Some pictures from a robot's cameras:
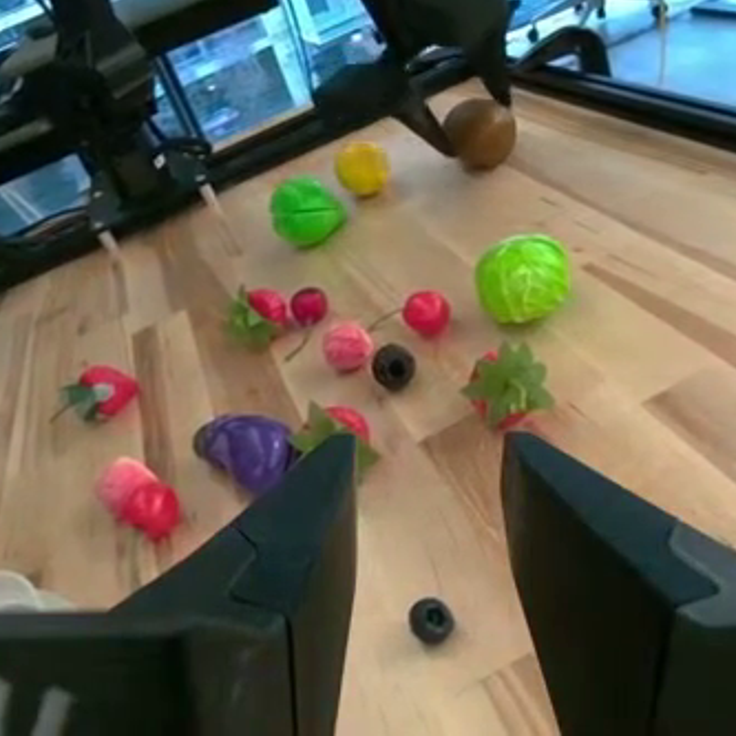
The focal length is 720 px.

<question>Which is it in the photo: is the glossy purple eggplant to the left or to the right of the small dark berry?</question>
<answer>left</answer>
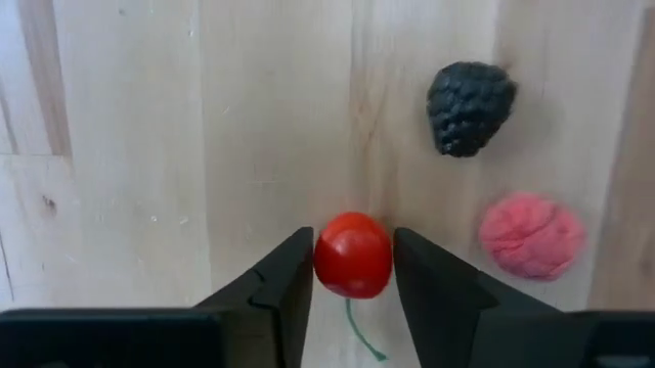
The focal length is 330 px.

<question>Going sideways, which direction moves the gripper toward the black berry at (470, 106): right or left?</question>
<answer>right</answer>
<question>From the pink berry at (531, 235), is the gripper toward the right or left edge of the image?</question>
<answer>left</answer>
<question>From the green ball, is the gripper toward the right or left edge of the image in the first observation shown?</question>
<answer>left</answer>
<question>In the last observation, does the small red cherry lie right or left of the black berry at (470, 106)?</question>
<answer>left</answer>
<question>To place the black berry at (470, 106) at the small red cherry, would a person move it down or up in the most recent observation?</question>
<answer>down</answer>
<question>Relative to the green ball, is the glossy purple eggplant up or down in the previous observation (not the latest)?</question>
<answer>down</answer>
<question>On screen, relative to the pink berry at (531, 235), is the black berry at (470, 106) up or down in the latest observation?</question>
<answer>up</answer>
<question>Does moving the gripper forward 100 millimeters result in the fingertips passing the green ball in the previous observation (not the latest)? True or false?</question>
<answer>false</answer>
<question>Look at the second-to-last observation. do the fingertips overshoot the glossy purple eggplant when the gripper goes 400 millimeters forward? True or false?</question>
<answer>true</answer>
